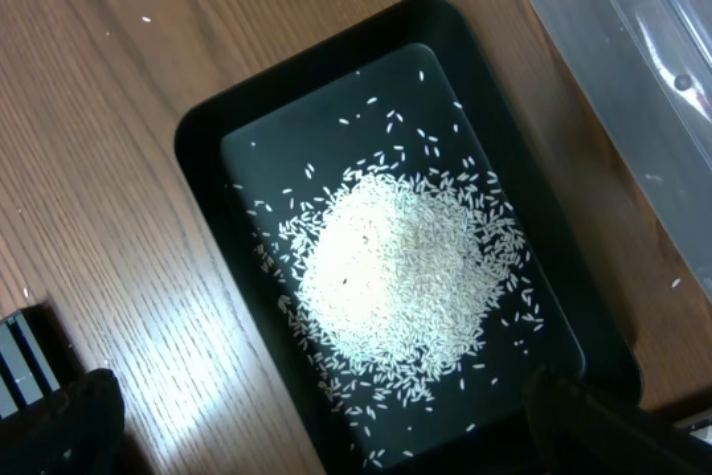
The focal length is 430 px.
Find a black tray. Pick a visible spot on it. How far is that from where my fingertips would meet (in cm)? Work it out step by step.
Where the fingertips would meet: pixel (317, 391), depth ≈ 9.5 cm
Black tray: pixel (262, 130), depth ≈ 28.7 cm
Ahead = object depth − fingertip depth = 28.7 − 9.5 = 19.2 cm
Right of the fingertips ≈ -3.8 cm
Down from the fingertips ≈ -10.6 cm
Straight-line distance = √(ahead² + right² + down²) = √(19.2² + (-3.8)² + (-10.6)²) = 22.3 cm
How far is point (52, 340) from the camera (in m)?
0.294
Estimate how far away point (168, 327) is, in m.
0.294
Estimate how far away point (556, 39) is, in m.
0.277
